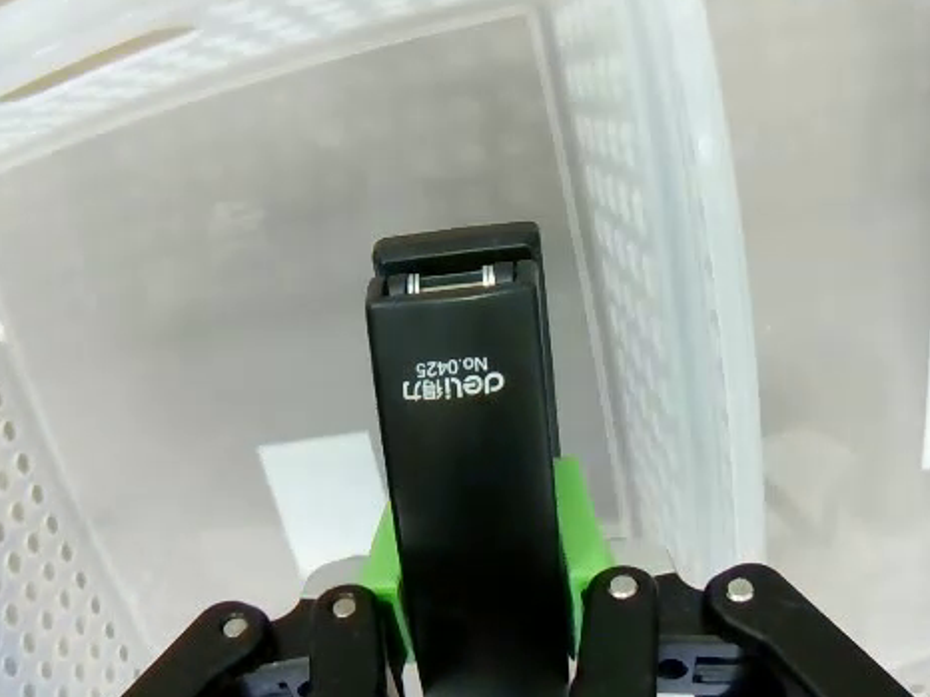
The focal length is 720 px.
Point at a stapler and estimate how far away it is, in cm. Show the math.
Position in the image: (465, 476)
Opposite edges: (392, 501), (555, 486)
Size in pixels = √((555 − 392)² + (501 − 486)²) = 164 px
Physical size ≈ 2.7 cm
Distance = focal length × physical size ÷ size in pixels = 720 × 2.7 ÷ 164 = 11.9 cm
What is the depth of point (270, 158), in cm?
18.6
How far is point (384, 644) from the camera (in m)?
0.10
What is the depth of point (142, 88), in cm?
17.0
